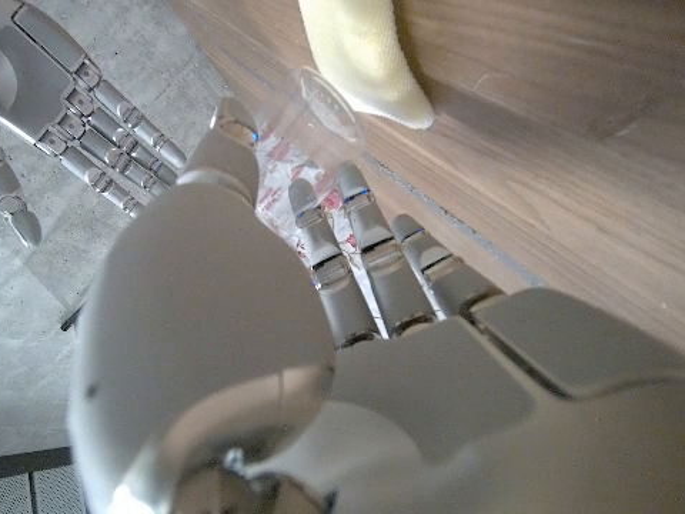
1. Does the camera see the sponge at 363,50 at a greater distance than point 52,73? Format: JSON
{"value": false}
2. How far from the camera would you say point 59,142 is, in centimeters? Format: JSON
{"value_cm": 23.8}
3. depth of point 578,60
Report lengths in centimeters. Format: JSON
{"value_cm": 12.5}
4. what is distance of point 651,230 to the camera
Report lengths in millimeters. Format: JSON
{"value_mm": 158}
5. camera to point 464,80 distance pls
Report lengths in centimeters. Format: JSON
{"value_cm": 17.1}
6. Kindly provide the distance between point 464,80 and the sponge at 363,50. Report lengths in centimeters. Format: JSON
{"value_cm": 5.4}
